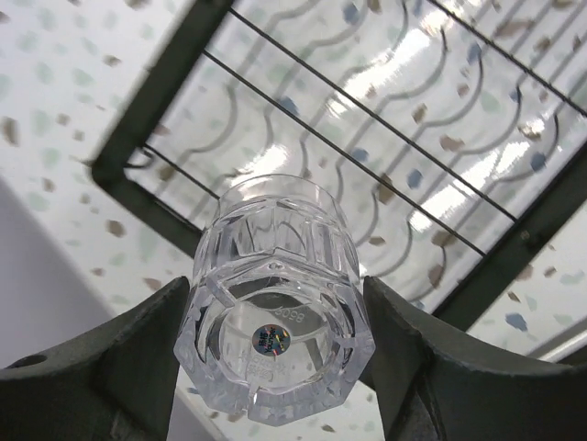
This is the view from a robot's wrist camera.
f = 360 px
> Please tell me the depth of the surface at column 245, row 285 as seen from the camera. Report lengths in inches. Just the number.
4.4
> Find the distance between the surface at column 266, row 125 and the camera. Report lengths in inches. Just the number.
11.9
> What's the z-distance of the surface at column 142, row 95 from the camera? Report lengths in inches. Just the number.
9.9
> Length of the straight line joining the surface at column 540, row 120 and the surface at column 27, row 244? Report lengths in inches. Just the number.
18.6
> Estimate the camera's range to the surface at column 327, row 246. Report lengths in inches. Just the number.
5.0
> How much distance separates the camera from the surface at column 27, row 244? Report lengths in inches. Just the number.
13.5
